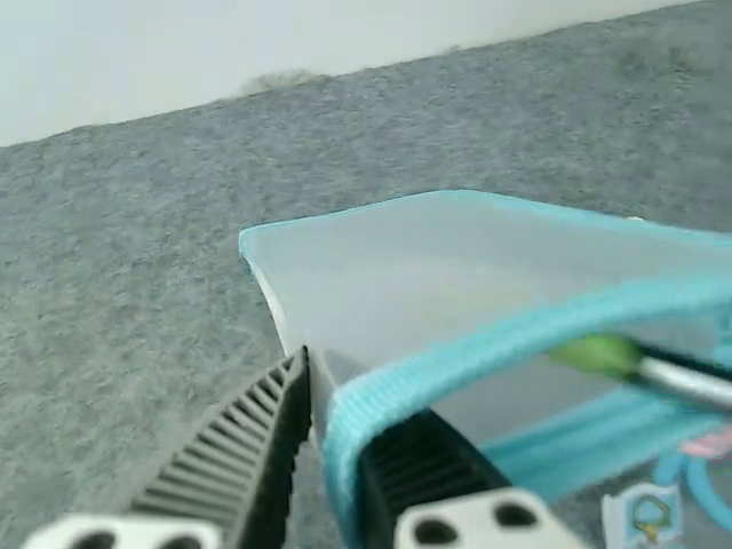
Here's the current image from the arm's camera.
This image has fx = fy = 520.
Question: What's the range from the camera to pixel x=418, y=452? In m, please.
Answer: 0.091 m.

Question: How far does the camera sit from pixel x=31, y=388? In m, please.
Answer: 0.239 m.

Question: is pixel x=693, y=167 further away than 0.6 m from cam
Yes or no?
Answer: No.

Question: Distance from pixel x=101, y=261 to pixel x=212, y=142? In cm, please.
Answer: 10.4 cm.

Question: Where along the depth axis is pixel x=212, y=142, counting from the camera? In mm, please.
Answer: 334 mm.

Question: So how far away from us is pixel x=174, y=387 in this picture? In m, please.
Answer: 0.229 m.

